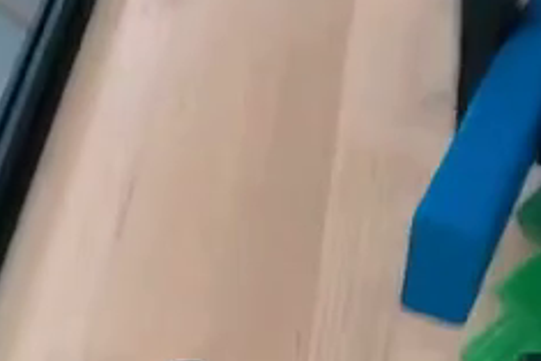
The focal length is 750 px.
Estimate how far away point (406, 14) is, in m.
0.31
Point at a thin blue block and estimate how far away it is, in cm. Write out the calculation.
Pixel: (463, 208)
Edge pixels: (455, 132), (528, 162)
Size in pixels = √((528 - 455)² + (162 - 132)²) = 79 px
Real size ≈ 1.6 cm
Depth = focal length · real size / size in pixels = 750 · 1.6 / 79 = 15.2 cm
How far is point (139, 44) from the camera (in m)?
0.38
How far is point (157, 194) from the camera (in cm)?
32.2
